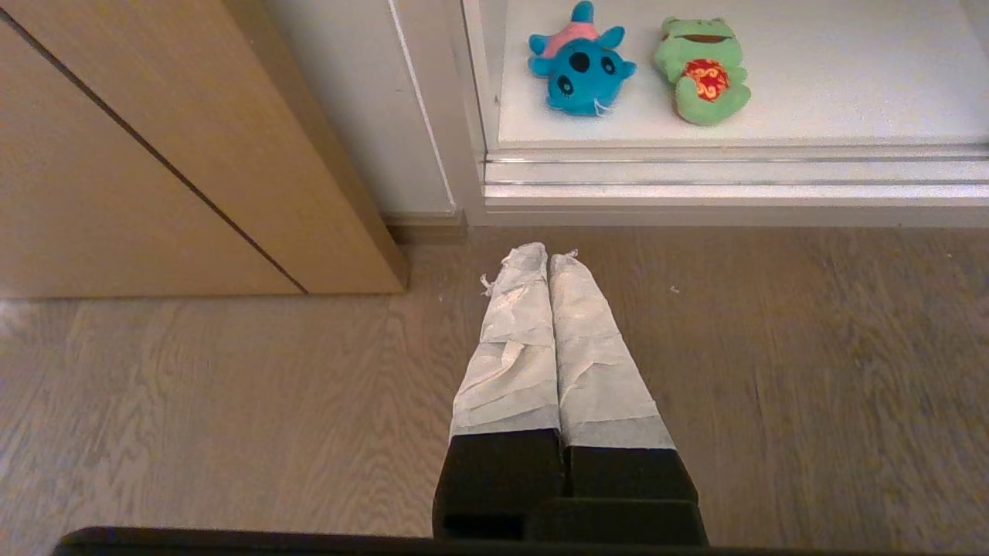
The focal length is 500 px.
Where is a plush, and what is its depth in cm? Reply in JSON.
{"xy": [578, 62], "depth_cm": 79.4}
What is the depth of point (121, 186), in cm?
53.6
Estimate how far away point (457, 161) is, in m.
0.702
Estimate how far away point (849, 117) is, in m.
0.793
